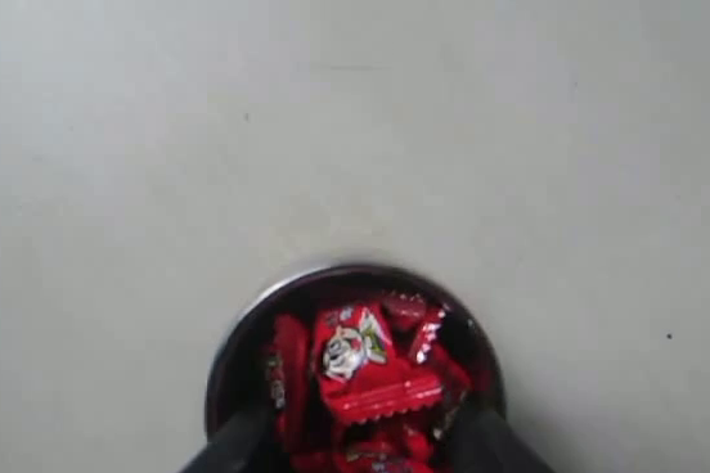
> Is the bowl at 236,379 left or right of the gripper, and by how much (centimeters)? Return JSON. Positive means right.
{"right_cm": -3.0}
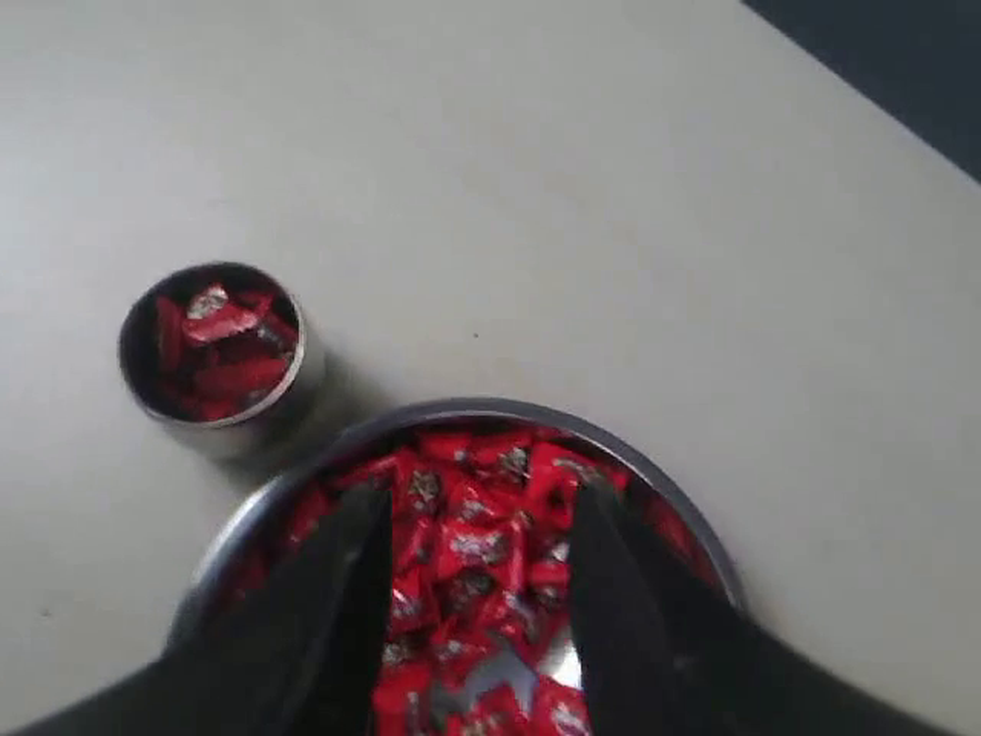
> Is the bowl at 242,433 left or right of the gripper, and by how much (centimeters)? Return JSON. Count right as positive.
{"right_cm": -9.0}
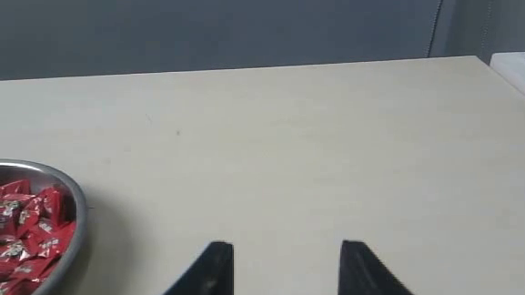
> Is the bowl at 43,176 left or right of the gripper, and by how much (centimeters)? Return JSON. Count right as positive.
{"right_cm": -21.5}
